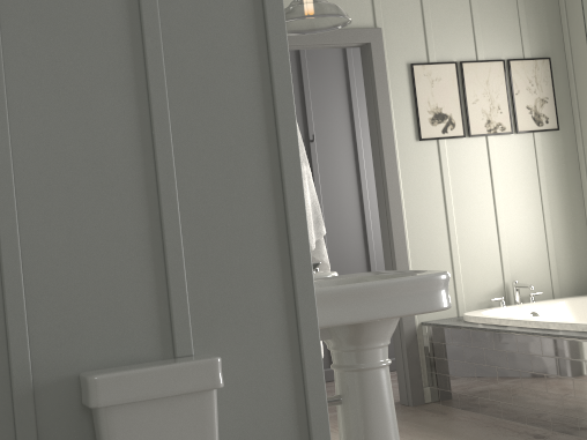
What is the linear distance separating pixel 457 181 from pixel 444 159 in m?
0.16

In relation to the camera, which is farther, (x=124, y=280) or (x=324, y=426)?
(x=324, y=426)

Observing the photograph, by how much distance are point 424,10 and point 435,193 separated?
109 centimetres

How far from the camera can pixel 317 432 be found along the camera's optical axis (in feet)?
8.80

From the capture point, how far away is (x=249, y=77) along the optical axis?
2670 mm

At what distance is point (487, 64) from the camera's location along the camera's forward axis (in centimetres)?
622

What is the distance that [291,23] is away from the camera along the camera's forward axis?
295 centimetres

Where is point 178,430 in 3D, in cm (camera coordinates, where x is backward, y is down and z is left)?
(-244, 50, 27)

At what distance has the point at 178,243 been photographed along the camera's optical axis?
2567 mm

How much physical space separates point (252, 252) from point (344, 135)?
15.5ft

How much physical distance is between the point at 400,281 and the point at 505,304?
3.29 meters

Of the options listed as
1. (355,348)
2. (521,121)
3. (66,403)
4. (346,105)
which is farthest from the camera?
(346,105)

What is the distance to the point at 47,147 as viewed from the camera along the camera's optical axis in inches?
97.1

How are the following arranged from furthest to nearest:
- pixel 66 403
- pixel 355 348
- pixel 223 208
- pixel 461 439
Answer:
pixel 461 439, pixel 355 348, pixel 223 208, pixel 66 403

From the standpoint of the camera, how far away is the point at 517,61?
20.7ft

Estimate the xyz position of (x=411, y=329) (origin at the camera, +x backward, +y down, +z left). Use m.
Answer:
(-5.93, 0.63, -0.68)

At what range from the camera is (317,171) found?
719 centimetres

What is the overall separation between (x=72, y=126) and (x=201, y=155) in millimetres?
338

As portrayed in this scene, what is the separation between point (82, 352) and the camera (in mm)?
2474

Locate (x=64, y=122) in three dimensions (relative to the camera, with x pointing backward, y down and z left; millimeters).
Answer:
(-2483, -238, 563)

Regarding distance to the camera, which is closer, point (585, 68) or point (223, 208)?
point (223, 208)

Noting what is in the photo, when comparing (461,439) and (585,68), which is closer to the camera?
(461,439)

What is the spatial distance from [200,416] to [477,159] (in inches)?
159
